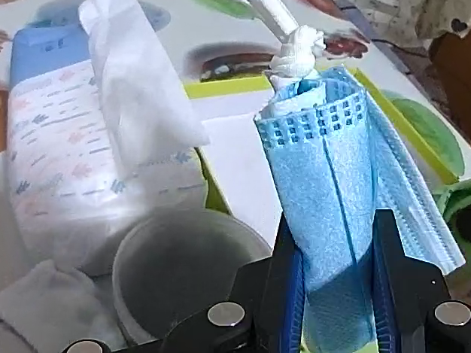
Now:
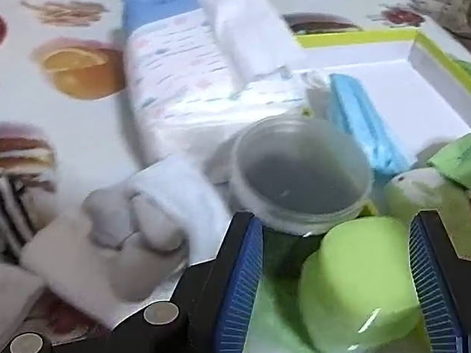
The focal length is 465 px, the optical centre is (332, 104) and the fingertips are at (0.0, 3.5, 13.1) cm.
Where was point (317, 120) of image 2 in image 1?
[216, 214]
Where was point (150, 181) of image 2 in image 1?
[11, 305]
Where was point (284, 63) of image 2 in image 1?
[176, 145]
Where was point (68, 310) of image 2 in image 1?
out of view
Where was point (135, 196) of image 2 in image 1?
out of view
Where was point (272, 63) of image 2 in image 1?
[160, 147]
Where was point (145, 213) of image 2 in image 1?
[6, 349]
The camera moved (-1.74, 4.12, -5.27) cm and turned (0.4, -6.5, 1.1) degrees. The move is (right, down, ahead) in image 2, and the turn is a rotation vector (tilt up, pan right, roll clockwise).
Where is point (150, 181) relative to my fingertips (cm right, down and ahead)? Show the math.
In image 1: (11, 305)
Lens distortion: too large to triangulate
Depth ~ 19.0 cm
Right of the camera ~ -8.0 cm
Down from the camera ~ 3.4 cm
Offset = (right, down, depth) - fingertips = (-8.0, 3.4, 19.0) - (0.0, 3.5, 13.1) = (-8.0, -0.1, 5.9) cm
Between the fingers? no
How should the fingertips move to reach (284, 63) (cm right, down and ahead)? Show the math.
In image 1: (176, 145)
Lens distortion: small
Without the rotation = (176, 145) rotated by (-0.4, 6.5, -1.1) degrees = (234, 149)
Shift in y = 149 - 63 = 86 px
Pixels from centre = 149 - 104 = 45 px
Depth = (focal length * move down - pixels from centre * move ahead) / shift = (465 * 4.12 - 45 * (-5.27)) / 86 = (1915.8 - (-237.15)) / 86 = 2152.95 / 86 = 25.0 cm
Right of the camera = (x - centre x) * depth / focal length = (284 - 332) * 25.0 / 465 = -2.6 cm
Down from the camera = (y - centre y) * depth / focal length = (63 - 104) * 25.0 / 465 = -2.2 cm
Offset = (right, down, depth) - fingertips = (-2.6, -2.2, 25.0) - (0.0, 3.5, 13.1) = (-2.6, -5.7, 11.9) cm
Between the fingers? no
